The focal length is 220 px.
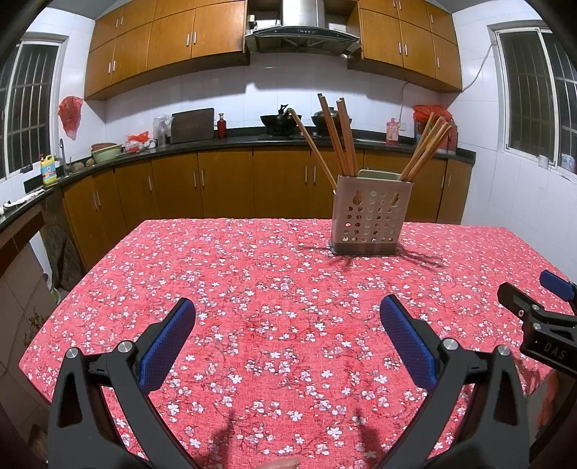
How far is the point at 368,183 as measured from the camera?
0.328 meters

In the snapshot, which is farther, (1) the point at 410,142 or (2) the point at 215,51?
(1) the point at 410,142

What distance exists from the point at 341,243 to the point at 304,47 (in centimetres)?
184.2

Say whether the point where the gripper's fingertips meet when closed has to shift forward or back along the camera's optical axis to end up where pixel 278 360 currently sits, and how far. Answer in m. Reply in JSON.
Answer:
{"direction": "forward", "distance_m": 0.075}

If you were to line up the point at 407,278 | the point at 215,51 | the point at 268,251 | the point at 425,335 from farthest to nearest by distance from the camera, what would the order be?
the point at 215,51 > the point at 268,251 > the point at 407,278 > the point at 425,335

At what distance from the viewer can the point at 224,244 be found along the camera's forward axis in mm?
419

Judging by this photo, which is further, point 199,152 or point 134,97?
point 134,97

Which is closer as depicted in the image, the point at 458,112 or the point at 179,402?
the point at 179,402

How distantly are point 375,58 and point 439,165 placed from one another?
101.3cm

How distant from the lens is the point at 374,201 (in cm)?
34.6

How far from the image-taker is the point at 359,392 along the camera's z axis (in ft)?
0.548

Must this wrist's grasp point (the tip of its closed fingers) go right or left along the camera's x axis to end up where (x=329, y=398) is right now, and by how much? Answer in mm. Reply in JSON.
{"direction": "right", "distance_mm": 39}

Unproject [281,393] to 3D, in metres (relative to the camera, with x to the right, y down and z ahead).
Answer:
(-0.006, 0.149, 0.170)

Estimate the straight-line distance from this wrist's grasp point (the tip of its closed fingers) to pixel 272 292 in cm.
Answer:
18.0

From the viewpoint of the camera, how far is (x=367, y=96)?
5.586 feet

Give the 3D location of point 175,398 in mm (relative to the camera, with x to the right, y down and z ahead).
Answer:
(-108, 158, 150)

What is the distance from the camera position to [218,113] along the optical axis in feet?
5.615

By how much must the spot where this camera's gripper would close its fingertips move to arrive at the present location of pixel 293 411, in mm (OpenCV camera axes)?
(5, 124, 22)

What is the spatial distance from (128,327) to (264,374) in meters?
0.189

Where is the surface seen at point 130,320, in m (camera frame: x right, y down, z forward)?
(-0.213, 0.116, 0.228)

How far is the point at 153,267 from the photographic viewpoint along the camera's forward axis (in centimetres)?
33.9

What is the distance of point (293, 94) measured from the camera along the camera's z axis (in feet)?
5.526

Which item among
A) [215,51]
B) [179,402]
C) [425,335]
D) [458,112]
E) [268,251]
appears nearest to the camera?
[425,335]

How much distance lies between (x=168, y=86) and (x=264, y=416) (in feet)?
7.750

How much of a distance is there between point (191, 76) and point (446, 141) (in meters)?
2.429

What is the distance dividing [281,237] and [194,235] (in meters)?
0.188

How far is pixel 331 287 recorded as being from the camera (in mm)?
314
